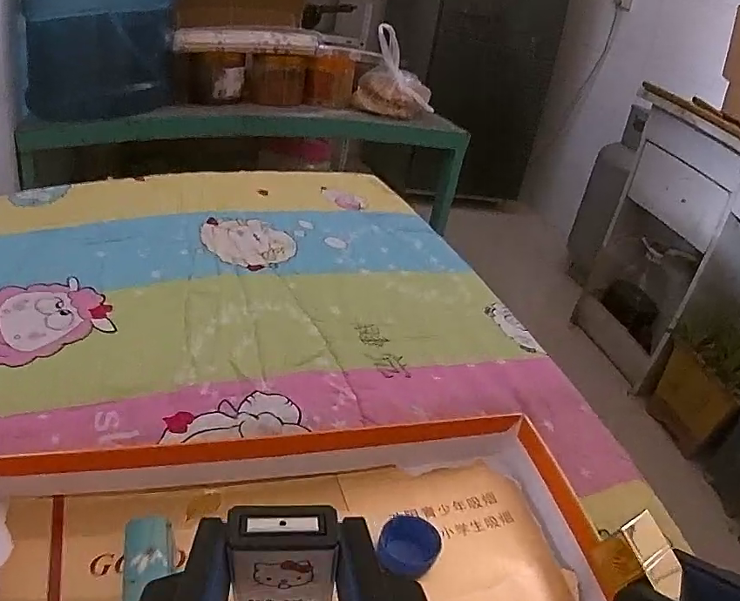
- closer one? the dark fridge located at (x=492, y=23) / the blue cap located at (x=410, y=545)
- The blue cap.
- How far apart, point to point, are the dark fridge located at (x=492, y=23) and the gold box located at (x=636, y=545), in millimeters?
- 2047 millimeters
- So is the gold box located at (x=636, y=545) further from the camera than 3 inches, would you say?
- Yep
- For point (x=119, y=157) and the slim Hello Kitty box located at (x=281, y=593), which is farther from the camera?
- The more distant is point (x=119, y=157).
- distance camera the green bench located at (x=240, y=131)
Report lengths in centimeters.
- 85.4 centimeters or so.
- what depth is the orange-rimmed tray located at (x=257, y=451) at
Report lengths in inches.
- The depth is 9.9 inches.
